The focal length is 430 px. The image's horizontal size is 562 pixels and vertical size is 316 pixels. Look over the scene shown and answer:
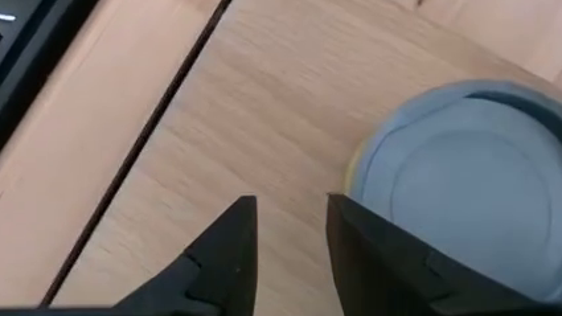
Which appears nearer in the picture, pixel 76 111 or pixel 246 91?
pixel 246 91

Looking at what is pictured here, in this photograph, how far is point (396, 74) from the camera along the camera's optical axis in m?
0.142

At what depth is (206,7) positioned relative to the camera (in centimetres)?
19.1

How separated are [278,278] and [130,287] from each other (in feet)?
0.161

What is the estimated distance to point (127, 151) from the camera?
0.189 meters

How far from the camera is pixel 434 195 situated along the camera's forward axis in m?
0.111

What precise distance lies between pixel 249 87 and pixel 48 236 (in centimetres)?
12.0

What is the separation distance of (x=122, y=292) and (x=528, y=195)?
0.404ft

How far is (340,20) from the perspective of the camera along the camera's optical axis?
0.143 m

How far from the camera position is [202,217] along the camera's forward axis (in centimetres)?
14.1

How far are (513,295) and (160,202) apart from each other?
0.351 feet

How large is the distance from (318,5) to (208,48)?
40mm

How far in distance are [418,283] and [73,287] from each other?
119 millimetres

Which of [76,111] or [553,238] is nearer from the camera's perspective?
[553,238]

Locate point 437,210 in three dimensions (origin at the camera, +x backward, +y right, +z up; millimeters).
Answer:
(-111, 39, -13)

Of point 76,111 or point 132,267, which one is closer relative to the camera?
point 132,267

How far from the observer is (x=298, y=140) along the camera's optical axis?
14.1cm

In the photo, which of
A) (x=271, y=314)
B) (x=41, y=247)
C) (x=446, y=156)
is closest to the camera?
(x=446, y=156)

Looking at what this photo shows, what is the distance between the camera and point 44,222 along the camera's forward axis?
189mm

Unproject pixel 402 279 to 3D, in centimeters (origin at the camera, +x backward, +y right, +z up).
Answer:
(-6.8, 1.9, -1.9)

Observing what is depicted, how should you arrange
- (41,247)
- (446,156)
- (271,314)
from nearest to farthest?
(446,156), (271,314), (41,247)

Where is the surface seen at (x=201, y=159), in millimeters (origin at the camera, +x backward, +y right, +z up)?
(-142, -27, 0)

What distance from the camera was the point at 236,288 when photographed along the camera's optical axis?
6.3 cm
